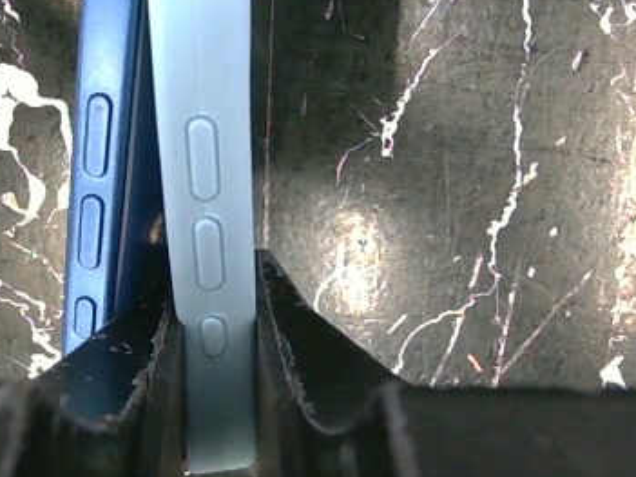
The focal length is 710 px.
Prompt: What's the spatial distance between the spot at pixel [551, 180] and the spot at pixel [531, 118] (centimeters)? Answer in a sentence.
Response: The vector from the spot at pixel [551, 180] to the spot at pixel [531, 118] has a length of 1.6 centimetres.

Prompt: is the camera less than 10 centimetres away from the spot at pixel [531, 118]
(yes/no)
Response: No.

Prompt: Report the depth value at the spot at pixel [551, 180]. Answer in centimeters. Answer in a sentence.
Response: In this image, the depth of the spot at pixel [551, 180] is roughly 17.2 centimetres.

Prompt: In terms of distance to the camera, which is greater: the spot at pixel [595, 158] or the spot at pixel [285, 350]? Answer in a sentence.
Response: Comparing the spot at pixel [595, 158] with the spot at pixel [285, 350], the object at greater depth is the spot at pixel [595, 158].

Prompt: Camera distance of the spot at pixel [84, 309] (centimeters)? Answer in a sentence.
Response: From the viewpoint of this photo, the spot at pixel [84, 309] is 10.0 centimetres away.

Prompt: how far away is the spot at pixel [95, 55] from the camera in this shot
Answer in centimeters. Answer in a sentence.
Response: The camera is separated from the spot at pixel [95, 55] by 8.2 centimetres.

Prompt: Let me know the depth of the spot at pixel [292, 334]. Answer in centimeters. Answer in a sentence.
Response: In this image, the depth of the spot at pixel [292, 334] is roughly 9.8 centimetres.

Prompt: Kindly provide the distance between the spot at pixel [285, 350] and the spot at pixel [595, 158]. Answer in centimeters. Answer in a sentence.
Response: Going straight from the spot at pixel [285, 350] to the spot at pixel [595, 158] covers 10.7 centimetres.

